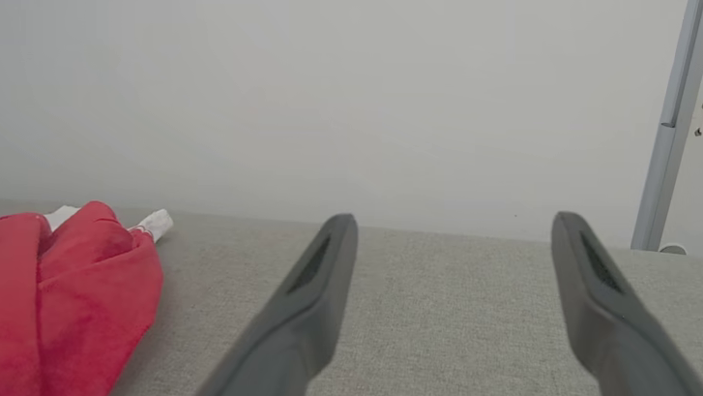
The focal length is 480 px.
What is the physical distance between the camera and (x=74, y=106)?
700 mm

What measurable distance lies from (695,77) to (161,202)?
2.430 feet

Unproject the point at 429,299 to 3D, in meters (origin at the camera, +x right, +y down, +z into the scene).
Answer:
(0.063, 0.081, 0.390)

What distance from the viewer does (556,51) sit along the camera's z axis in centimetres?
53.9

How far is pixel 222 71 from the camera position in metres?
0.636

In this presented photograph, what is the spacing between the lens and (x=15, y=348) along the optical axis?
0.269 meters

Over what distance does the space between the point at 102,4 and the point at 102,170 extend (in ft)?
0.752

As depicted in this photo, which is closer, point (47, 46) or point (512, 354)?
point (512, 354)

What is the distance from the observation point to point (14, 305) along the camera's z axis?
28.9 centimetres

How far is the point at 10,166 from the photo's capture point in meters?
0.764

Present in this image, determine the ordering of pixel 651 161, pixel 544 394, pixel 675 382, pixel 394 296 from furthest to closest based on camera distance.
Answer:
1. pixel 651 161
2. pixel 394 296
3. pixel 544 394
4. pixel 675 382

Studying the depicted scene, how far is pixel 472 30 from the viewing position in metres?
0.549

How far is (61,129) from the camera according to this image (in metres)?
0.721

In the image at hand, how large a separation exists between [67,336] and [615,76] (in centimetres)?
57.6

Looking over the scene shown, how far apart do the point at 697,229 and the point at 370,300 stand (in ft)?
1.788

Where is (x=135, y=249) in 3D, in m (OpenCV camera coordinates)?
(-0.143, 0.033, 0.361)

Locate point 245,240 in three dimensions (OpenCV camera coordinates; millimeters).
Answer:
(-97, 39, 487)

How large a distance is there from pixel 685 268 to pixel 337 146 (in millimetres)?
431

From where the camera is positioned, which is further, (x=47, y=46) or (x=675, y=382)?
(x=47, y=46)

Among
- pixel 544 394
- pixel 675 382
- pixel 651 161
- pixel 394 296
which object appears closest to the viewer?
pixel 675 382

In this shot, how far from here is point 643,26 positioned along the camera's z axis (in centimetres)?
50.5

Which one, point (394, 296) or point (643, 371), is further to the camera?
point (394, 296)

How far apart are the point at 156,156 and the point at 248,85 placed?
171mm
